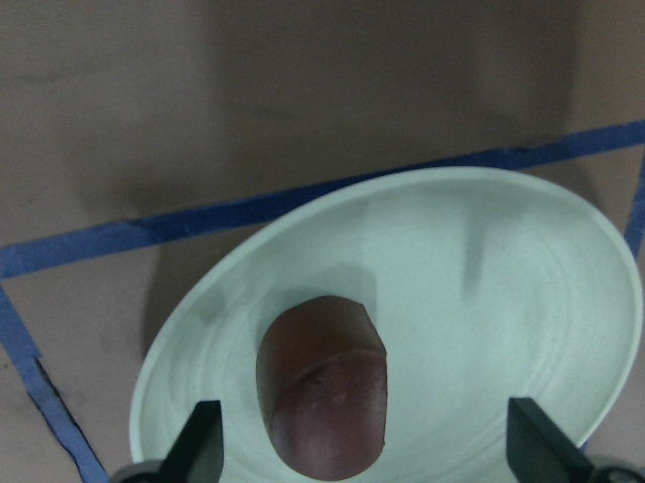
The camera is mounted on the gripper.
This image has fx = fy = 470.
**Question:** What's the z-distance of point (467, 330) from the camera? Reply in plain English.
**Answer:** Point (467, 330) has a depth from the camera of 19.7 cm.

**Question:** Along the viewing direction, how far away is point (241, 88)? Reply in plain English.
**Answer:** The depth at point (241, 88) is 13.3 cm.

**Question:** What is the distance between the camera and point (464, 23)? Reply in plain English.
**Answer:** Point (464, 23) has a depth from the camera of 13.8 cm.

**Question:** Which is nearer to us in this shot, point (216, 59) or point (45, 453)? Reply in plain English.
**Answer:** Looking at point (216, 59) and point (45, 453), the camera sits closer to point (216, 59).

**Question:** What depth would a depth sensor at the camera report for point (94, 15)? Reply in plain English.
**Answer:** In camera coordinates, point (94, 15) has a depth of 11.7 cm.

